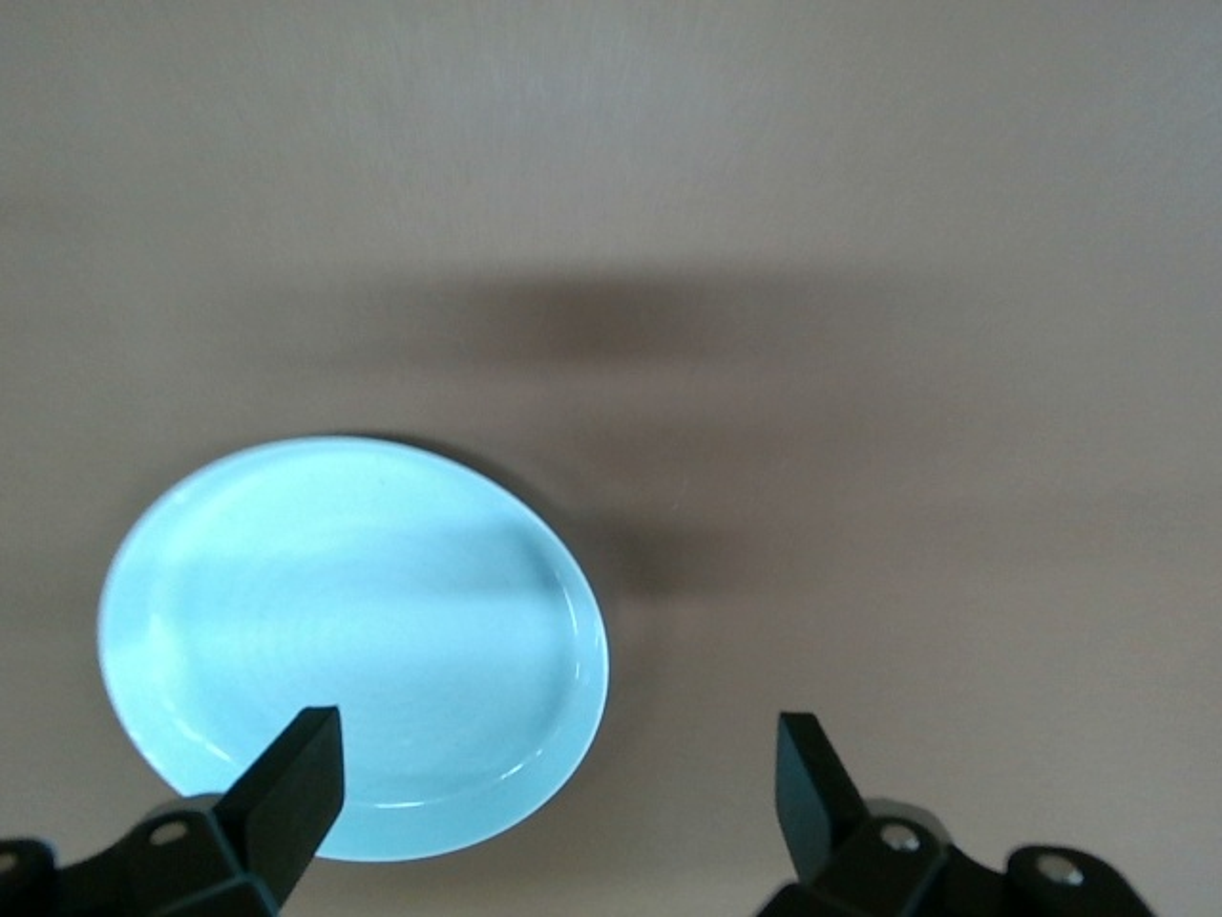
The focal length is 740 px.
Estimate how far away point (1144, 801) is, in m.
0.340
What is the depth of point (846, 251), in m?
0.251
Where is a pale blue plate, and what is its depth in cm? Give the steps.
Position in the image: (358, 574)
Edges: (123, 542), (588, 746)
Size in the image = √((588 - 123)² + (746 - 542)²) = 508 px
Real size ≈ 18.9 cm
Depth = focal length · real size / size in the image = 740 · 18.9 / 508 = 27.5 cm
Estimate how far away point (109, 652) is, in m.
0.273
